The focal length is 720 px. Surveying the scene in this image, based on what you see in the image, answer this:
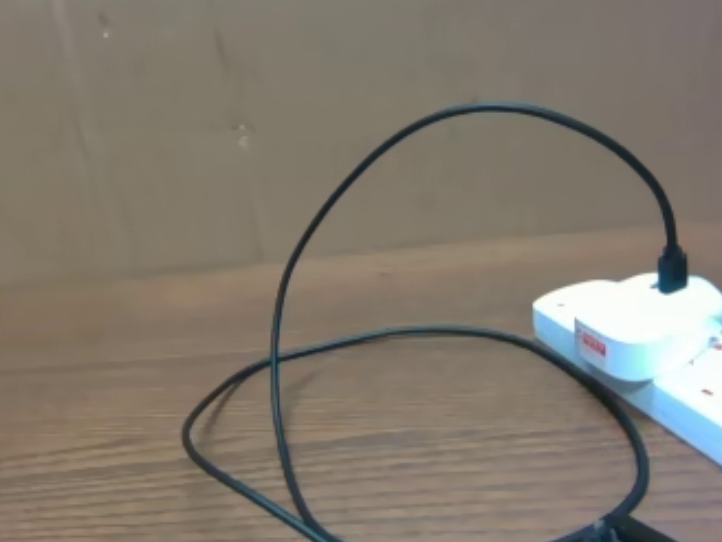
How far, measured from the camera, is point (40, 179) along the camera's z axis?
64.5cm

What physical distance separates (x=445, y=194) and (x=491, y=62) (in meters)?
0.111

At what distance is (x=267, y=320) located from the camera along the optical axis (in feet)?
1.817

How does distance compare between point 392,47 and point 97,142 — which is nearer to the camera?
point 392,47

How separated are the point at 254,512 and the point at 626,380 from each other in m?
0.204

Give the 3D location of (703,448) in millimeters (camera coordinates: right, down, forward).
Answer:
(161, 85, 371)

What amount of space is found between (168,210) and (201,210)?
3.2cm

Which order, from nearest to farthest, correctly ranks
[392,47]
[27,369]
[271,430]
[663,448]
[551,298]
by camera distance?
[663,448]
[271,430]
[551,298]
[27,369]
[392,47]

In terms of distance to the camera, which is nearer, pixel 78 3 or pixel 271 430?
pixel 271 430

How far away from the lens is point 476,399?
43.2 centimetres

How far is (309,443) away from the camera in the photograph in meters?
0.408

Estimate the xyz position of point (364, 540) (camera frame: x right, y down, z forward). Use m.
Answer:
(0.001, 0.127, 0.339)

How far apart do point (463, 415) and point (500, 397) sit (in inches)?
1.01

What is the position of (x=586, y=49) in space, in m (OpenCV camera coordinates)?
(0.165, -0.165, 0.571)

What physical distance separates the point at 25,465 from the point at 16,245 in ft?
1.076

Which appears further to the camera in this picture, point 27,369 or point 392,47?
point 392,47

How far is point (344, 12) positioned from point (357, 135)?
98 millimetres

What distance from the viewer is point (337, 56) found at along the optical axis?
0.584 metres

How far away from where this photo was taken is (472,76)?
0.584m

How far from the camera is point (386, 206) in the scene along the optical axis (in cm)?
63.1

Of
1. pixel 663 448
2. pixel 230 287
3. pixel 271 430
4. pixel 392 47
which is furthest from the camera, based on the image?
pixel 230 287

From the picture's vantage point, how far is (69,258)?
67.6 cm

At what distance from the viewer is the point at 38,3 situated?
1.908ft
